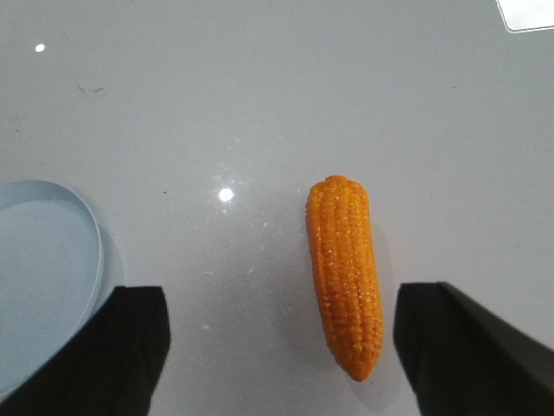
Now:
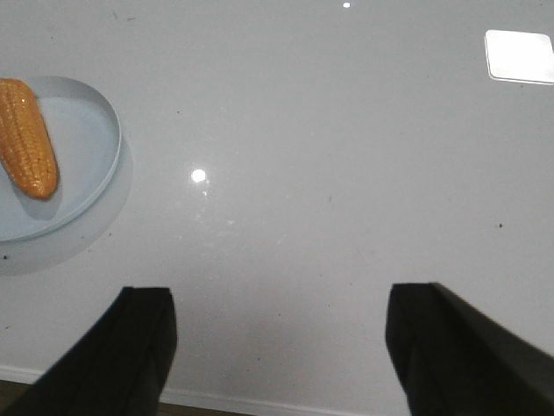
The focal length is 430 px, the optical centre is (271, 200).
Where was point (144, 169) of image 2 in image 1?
[136, 273]
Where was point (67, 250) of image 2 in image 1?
hidden
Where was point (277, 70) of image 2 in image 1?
[271, 116]
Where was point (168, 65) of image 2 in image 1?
[147, 136]
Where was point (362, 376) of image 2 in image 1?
out of view
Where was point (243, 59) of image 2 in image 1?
[229, 110]
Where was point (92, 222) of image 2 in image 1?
hidden
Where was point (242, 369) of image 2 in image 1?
out of view
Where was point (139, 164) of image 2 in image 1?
[130, 267]
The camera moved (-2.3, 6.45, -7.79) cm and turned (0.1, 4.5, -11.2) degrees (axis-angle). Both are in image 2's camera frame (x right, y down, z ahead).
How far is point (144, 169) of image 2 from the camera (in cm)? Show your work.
Match in image 1: (136, 273)
Lens distortion: small
Corrected for the turn = (136, 273) rotated by (-0.1, -4.5, 11.2) degrees = (86, 244)
Shift in y = 244 - 169 = 75 px
Pixels from centre = 244 - 200 = 44 px
Depth = (focal length × move down - pixels from centre × move ahead) / shift = (430 × 6.45 - 44 × (-7.79)) / 75 = (2773.5 - (-342.76)) / 75 = 3116.26 / 75 = 41.6 cm
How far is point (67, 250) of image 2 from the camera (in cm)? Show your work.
Match in image 1: hidden, so can't triangulate
Depth by eye ≈ 38.0 cm
